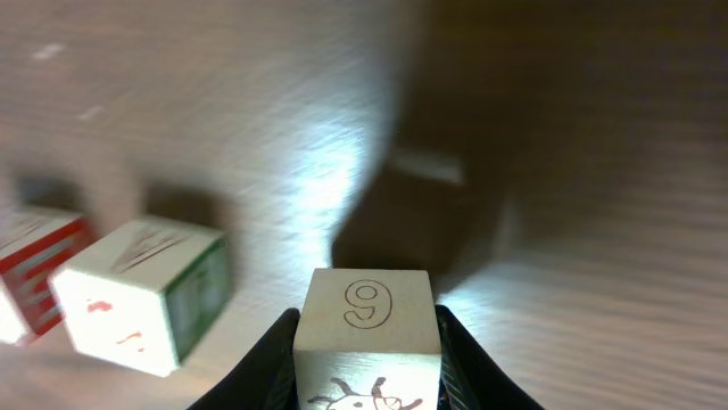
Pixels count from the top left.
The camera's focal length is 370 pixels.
distance from camera to pixel (462, 109), in metres? Answer: 0.080 meters
Is the gap between the camera and pixel (251, 59) smaller than 0.053 meters? True or false? Answer: false
What's the camera depth reading for pixel (38, 54), in metres? Answer: 0.099 meters
What's the as-the-crow-flies distance from pixel (251, 59) to pixel (188, 303), in metres? Answer: 0.066 meters
Estimate depth: pixel (61, 251). Use metres. Answer: 0.118 meters
What distance is pixel (188, 303) from the camera at, in metres? Answer: 0.100 meters
